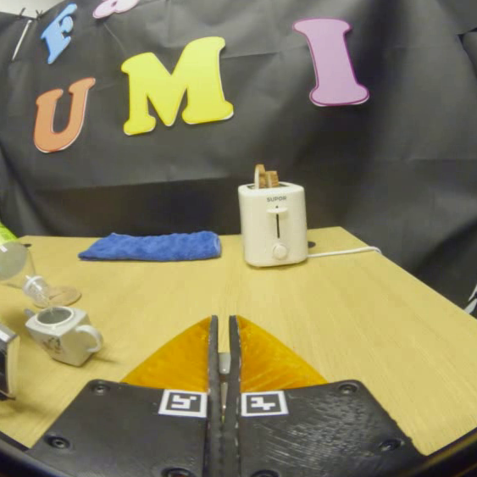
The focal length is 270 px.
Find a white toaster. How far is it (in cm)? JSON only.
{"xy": [274, 224], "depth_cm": 48.7}
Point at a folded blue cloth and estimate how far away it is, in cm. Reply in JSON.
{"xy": [152, 246], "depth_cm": 64.5}
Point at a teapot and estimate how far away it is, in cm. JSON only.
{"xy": [62, 334], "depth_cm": 18.9}
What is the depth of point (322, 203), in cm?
70.6
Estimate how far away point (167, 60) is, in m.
0.76
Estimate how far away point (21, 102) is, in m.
0.90
